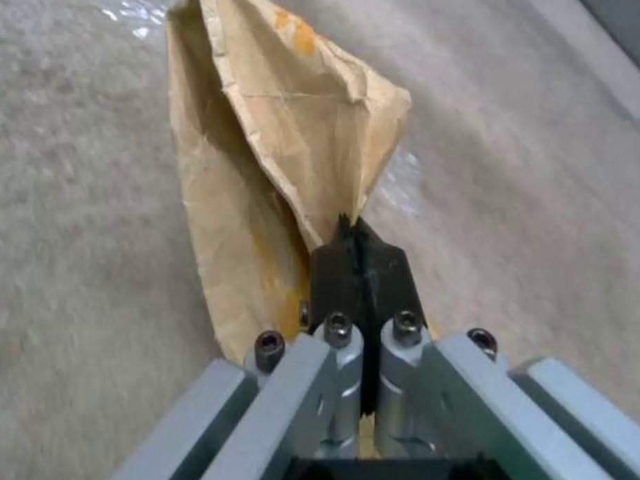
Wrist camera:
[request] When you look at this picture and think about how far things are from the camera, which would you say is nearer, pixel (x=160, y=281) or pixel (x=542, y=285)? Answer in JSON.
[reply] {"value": "pixel (x=160, y=281)"}
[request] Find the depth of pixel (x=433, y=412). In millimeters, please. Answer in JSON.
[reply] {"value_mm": 84}
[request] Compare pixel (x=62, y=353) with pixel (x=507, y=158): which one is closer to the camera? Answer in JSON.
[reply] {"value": "pixel (x=62, y=353)"}
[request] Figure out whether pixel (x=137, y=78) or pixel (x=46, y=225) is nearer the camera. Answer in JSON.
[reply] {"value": "pixel (x=46, y=225)"}
